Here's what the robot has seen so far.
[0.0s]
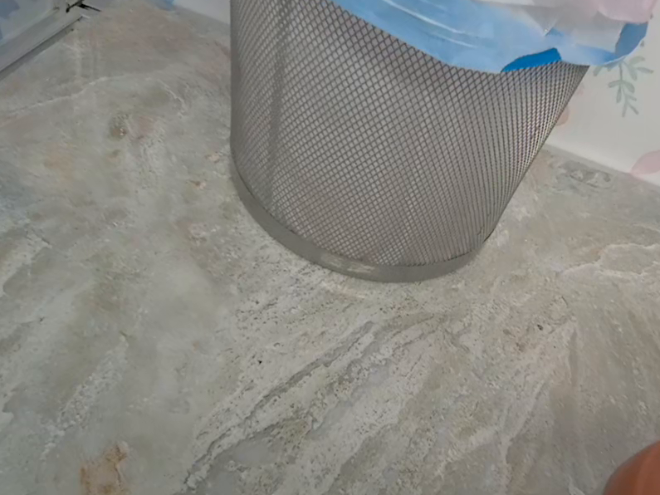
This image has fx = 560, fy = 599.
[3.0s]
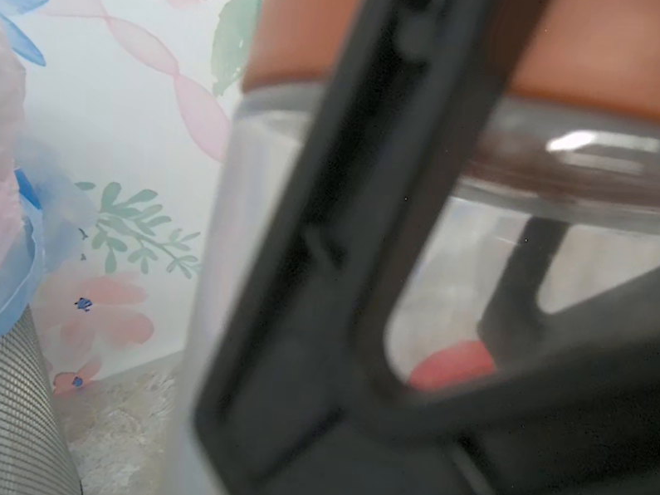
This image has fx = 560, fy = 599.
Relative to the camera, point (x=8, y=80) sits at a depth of 286 mm.
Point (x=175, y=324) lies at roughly 582 mm from the camera.
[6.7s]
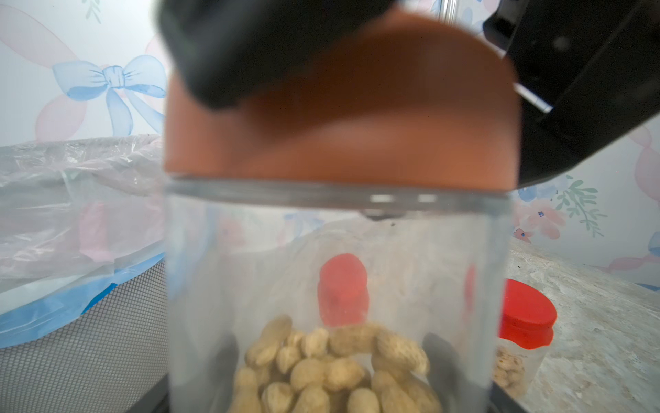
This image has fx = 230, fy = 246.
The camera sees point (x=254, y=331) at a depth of 139 mm.
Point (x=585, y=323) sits 370 mm from the camera.
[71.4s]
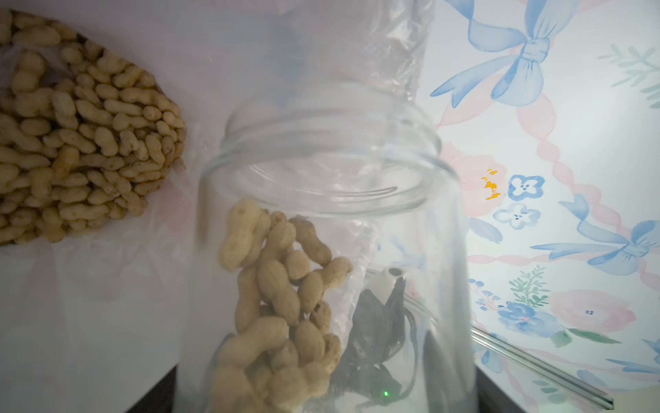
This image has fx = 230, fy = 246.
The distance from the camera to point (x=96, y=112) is 184 mm.
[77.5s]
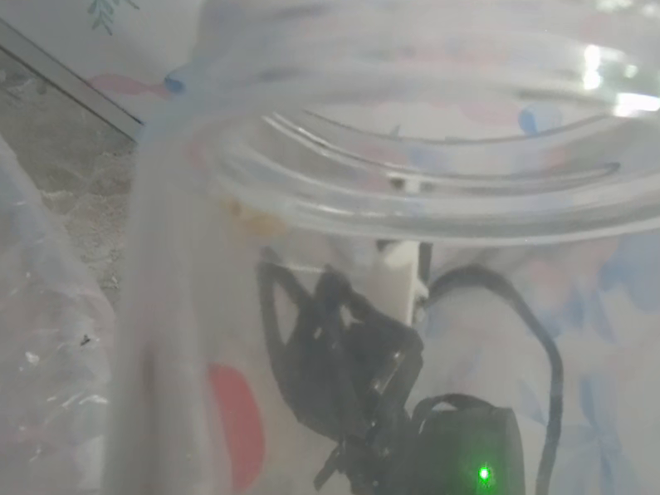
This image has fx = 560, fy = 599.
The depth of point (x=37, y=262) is 184 mm.
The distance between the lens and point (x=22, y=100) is 529 mm.
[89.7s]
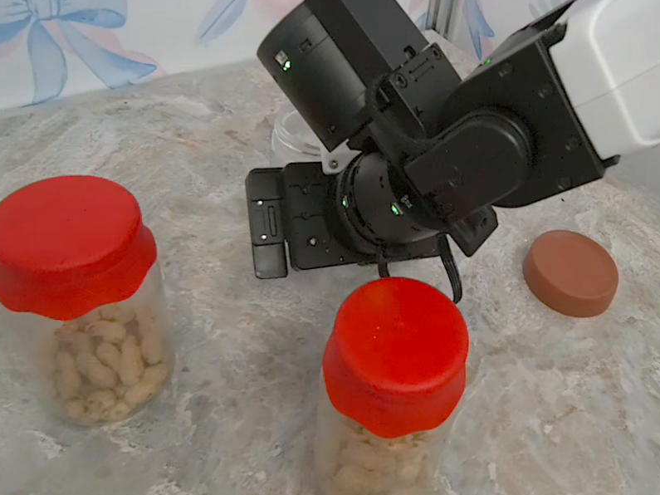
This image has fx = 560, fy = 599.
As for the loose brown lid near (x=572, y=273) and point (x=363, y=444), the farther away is the loose brown lid near (x=572, y=273).
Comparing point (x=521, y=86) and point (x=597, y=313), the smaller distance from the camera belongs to point (x=521, y=86).
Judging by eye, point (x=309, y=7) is 258 mm from the camera.
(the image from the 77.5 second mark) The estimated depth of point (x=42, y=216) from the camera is 184 mm.
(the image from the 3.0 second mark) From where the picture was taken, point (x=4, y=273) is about 290 mm away.
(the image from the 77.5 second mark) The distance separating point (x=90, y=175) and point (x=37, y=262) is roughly 410 mm.
